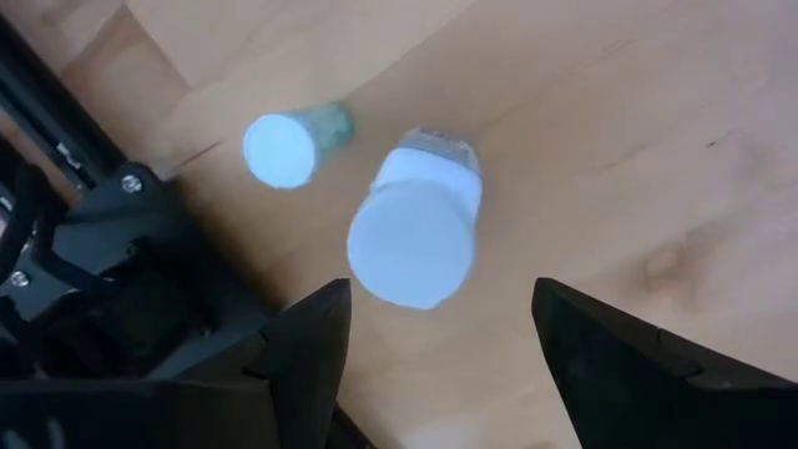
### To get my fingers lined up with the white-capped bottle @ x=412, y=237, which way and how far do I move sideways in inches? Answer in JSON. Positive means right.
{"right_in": -0.3}

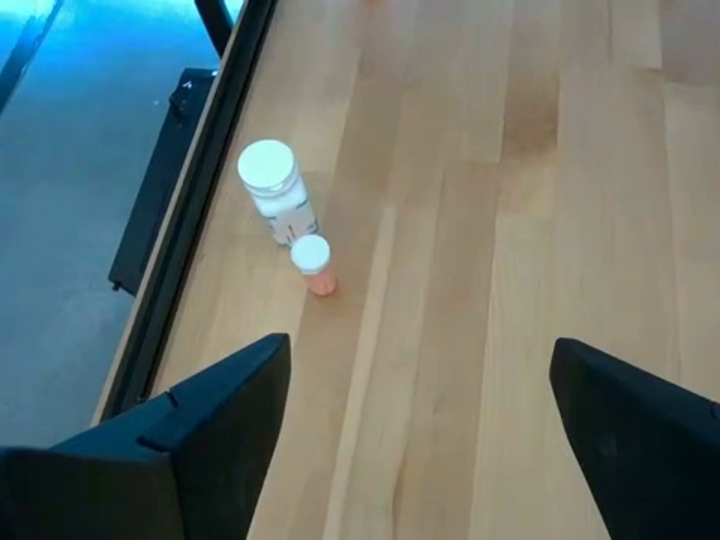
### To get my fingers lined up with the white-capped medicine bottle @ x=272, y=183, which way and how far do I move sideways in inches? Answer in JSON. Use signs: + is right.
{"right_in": -3.3}

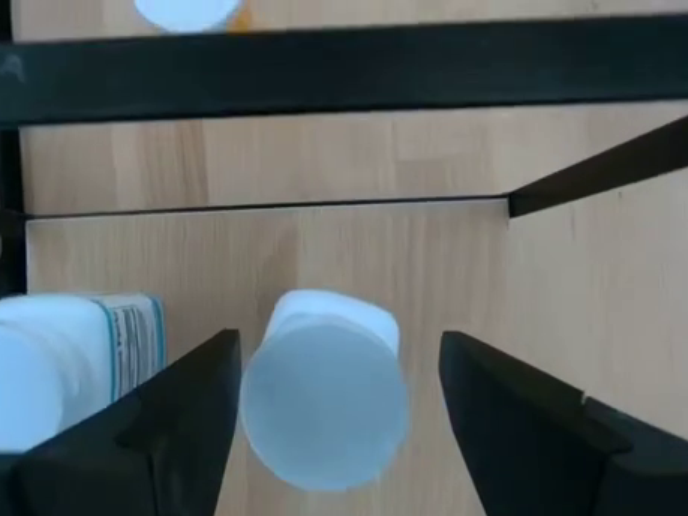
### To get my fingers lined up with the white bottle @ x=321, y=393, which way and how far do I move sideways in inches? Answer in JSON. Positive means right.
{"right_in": -0.2}

